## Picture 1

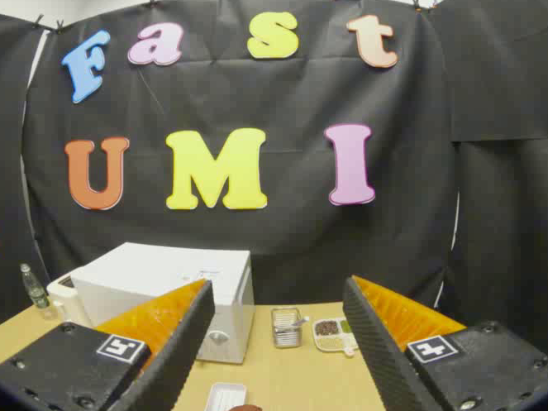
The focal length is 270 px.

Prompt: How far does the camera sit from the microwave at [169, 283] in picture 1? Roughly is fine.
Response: 0.52 m

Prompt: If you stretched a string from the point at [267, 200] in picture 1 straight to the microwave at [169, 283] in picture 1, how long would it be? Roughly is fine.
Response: 0.47 m

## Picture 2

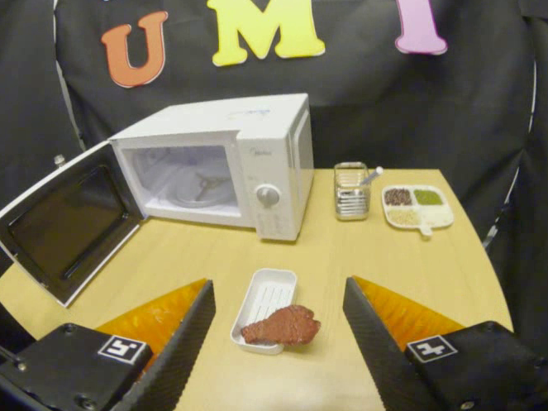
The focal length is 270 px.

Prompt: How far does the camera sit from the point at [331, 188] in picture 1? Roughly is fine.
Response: 0.86 m

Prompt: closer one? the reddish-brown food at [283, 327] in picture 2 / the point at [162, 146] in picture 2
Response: The reddish-brown food at [283, 327] in picture 2

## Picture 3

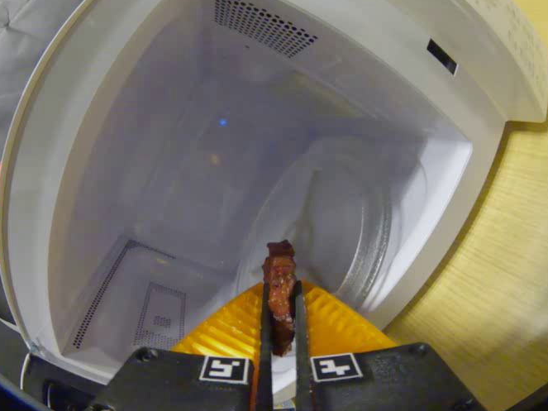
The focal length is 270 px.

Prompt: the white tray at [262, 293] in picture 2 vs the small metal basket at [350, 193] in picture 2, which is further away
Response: The small metal basket

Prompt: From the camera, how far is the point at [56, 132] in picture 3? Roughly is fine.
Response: 0.06 m

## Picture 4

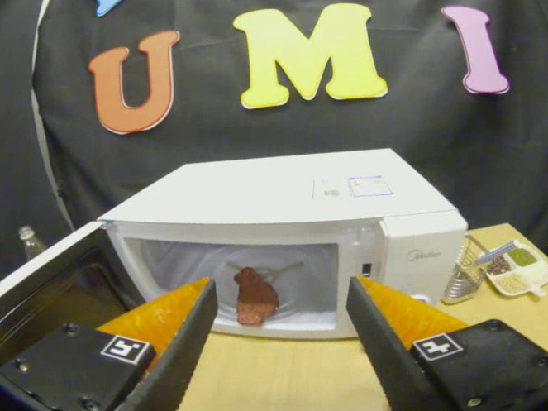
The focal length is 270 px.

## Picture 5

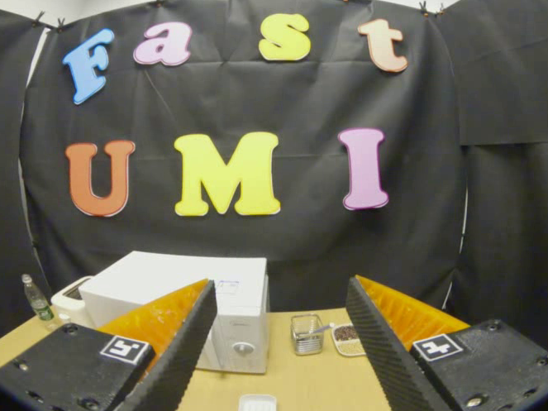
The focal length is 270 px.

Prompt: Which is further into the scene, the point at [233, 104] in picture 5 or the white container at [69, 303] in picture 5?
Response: The point at [233, 104] in picture 5

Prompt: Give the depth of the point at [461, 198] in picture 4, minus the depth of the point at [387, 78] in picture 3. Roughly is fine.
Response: 0.49 m

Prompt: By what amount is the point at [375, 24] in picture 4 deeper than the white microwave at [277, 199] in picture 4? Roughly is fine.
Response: 0.18 m

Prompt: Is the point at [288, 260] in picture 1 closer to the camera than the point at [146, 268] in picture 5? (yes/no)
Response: No

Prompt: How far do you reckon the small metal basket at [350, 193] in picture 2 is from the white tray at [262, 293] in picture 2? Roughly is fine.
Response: 0.28 m

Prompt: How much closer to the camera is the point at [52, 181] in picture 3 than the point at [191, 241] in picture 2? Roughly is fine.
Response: 0.46 m

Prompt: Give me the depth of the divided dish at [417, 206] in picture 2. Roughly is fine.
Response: 0.51 m

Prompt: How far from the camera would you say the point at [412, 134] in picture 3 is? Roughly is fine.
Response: 0.15 m

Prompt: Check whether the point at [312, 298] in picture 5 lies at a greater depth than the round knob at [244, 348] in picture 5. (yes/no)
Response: Yes

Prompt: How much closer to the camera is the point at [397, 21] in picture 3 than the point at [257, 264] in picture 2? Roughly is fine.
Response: 0.38 m

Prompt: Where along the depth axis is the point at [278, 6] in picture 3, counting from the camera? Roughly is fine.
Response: 0.08 m

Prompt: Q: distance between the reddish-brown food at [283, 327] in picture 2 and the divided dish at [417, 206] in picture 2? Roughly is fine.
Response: 0.41 m

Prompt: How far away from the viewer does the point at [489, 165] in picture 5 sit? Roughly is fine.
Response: 0.68 m

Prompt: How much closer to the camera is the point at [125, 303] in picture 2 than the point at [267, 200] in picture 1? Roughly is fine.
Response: 0.50 m

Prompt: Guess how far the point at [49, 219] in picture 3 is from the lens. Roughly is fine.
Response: 0.07 m

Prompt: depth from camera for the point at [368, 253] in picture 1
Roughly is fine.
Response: 0.89 m

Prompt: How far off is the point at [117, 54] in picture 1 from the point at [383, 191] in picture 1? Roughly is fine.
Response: 1.20 m

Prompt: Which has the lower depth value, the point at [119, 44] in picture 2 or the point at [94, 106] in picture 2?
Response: The point at [119, 44] in picture 2

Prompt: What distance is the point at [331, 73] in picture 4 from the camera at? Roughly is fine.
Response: 0.55 m

